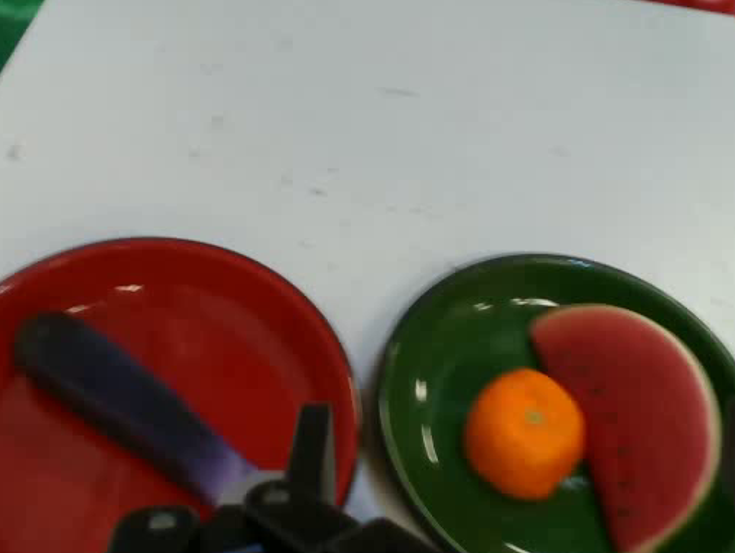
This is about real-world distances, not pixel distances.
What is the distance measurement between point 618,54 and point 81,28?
0.427m

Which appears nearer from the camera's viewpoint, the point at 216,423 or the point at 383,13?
the point at 216,423

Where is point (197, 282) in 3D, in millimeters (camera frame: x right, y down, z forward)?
(-104, 4, 537)

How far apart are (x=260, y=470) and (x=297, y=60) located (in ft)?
1.126

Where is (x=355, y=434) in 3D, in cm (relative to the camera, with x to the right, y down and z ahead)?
(-0.6, 8.5, 46.8)

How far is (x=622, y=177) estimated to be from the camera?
637 mm

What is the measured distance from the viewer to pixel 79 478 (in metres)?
0.476

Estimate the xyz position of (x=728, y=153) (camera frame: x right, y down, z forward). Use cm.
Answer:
(26.9, -9.2, 66.0)

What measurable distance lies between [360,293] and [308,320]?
59 mm

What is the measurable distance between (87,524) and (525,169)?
0.375 metres

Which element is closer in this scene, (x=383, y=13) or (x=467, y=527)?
(x=467, y=527)

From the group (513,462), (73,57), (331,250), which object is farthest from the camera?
(73,57)

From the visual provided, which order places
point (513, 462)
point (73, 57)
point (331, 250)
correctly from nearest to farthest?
point (513, 462) → point (331, 250) → point (73, 57)

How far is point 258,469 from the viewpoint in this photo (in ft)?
1.571

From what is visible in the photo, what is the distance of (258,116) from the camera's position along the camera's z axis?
25.32 inches

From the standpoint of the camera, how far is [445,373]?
0.521 metres

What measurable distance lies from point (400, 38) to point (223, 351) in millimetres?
321

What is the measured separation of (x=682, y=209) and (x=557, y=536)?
26.8cm

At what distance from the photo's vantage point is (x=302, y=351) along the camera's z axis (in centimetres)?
51.3

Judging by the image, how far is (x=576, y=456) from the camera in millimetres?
479

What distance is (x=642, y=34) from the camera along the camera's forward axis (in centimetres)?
73.6

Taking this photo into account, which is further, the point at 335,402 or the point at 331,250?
the point at 331,250

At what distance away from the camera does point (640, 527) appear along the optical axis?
1.507ft
